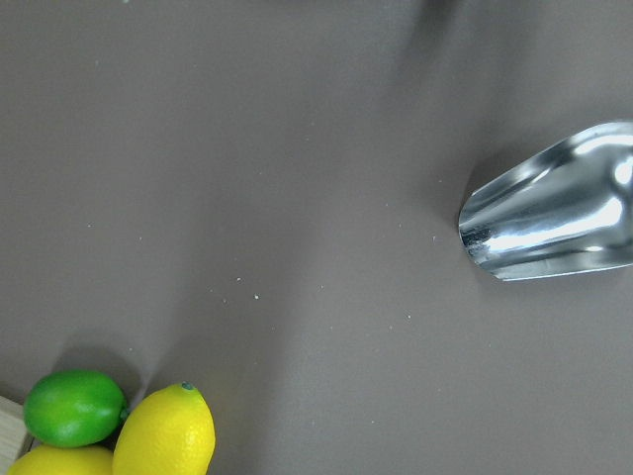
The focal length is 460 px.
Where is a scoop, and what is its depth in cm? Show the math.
Pixel: (554, 213)
Edge pixels: (542, 150), (558, 275)
Size in pixels = √((558 − 542)² + (275 − 150)²) = 126 px
Actual size ≈ 8.7 cm
Depth = focal length × actual size / size in pixels = 460 × 8.7 / 126 = 31.8 cm
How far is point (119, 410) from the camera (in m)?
0.33
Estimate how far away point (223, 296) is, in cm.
35.4
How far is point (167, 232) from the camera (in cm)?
35.3
